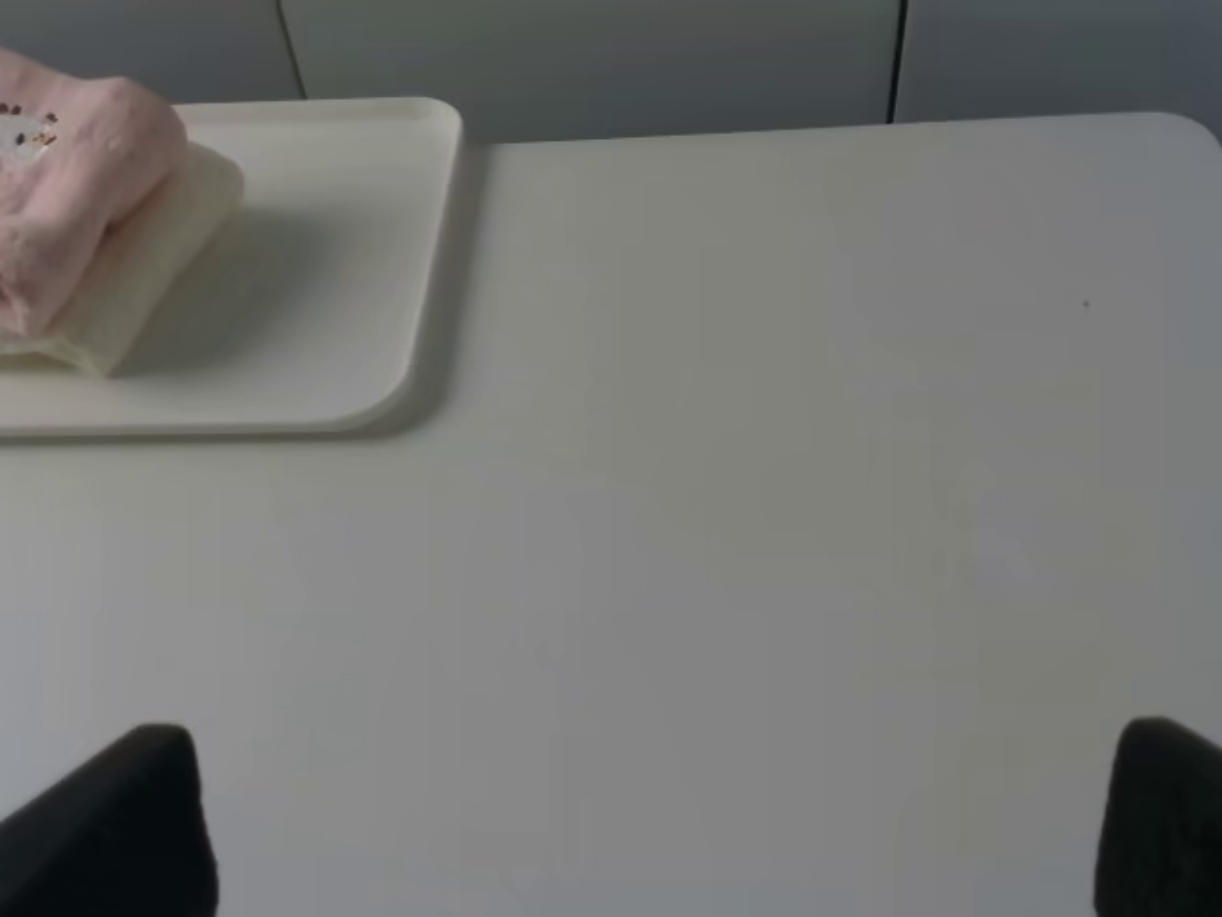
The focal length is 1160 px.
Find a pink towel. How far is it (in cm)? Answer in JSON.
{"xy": [58, 191], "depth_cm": 48.7}
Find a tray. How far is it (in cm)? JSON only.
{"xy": [346, 268], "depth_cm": 56.9}
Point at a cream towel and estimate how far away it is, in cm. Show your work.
Pixel: (163, 237)
Edge pixels: (45, 365), (237, 169)
Size in the image = √((237 - 45)² + (365 - 169)²) = 274 px
True size ≈ 12.9 cm
Distance from the camera = focal length · true size / size in the image = 1160 · 12.9 / 274 = 54.6 cm
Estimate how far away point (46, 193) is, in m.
0.49
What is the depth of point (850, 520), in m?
0.46
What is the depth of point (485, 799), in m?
0.39
